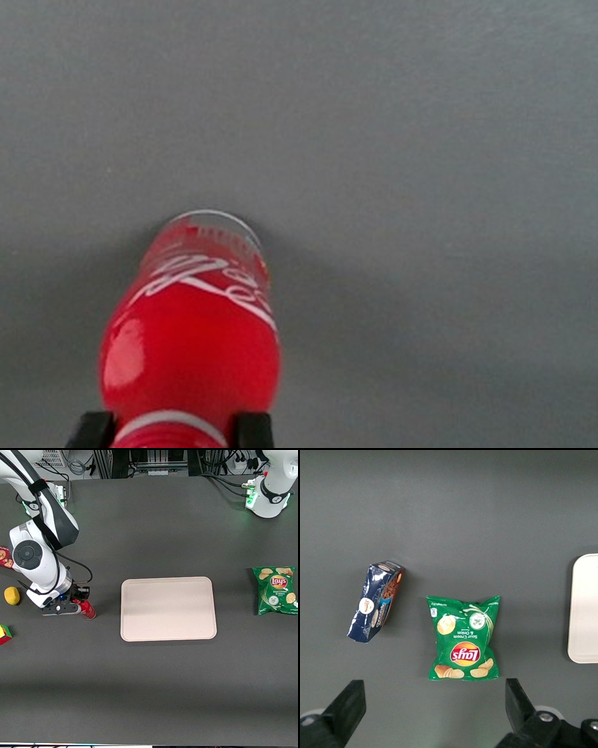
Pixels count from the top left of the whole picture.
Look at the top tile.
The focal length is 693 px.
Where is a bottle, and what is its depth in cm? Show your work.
Position in the image: (185, 348)
Endpoints: (102, 402), (267, 409)
Span in the image = √((267 − 102)² + (409 − 402)²) = 165 px
Actual span ≈ 4.1 cm
Distance = focal length × actual span ÷ span in the image = 693 × 4.1 ÷ 165 = 17.2 cm
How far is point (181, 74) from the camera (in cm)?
30.0
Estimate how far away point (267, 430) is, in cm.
13.9
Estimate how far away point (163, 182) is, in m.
0.308
